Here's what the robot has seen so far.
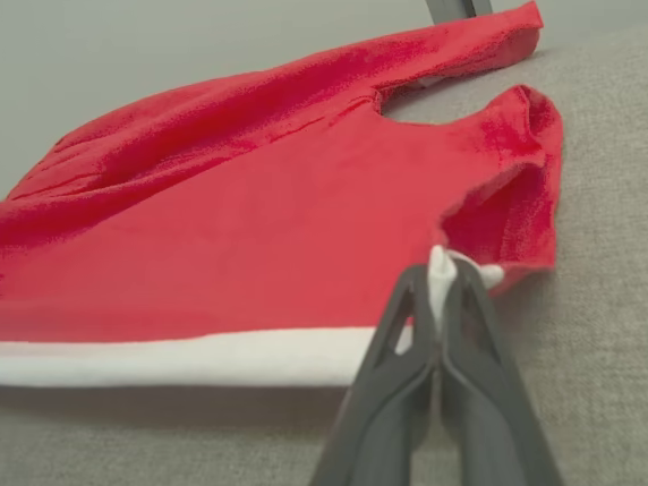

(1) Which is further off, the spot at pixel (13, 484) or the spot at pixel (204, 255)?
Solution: The spot at pixel (204, 255).
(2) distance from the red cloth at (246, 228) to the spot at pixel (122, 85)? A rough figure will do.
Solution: 0.63 m.
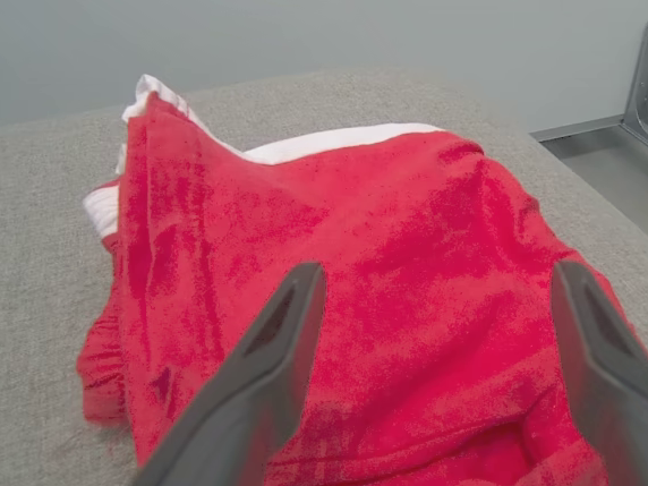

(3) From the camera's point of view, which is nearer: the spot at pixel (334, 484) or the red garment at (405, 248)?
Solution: The spot at pixel (334, 484).
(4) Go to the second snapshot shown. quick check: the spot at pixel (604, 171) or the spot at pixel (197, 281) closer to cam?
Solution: The spot at pixel (197, 281).
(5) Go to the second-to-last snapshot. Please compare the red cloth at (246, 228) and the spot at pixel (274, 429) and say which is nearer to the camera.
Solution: The spot at pixel (274, 429).
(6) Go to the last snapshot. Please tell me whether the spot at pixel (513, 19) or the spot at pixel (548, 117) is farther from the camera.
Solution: The spot at pixel (548, 117).
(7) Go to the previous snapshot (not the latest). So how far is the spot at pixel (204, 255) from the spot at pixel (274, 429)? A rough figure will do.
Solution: 0.09 m.
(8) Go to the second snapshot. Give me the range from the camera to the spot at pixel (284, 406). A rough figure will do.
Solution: 0.08 m.
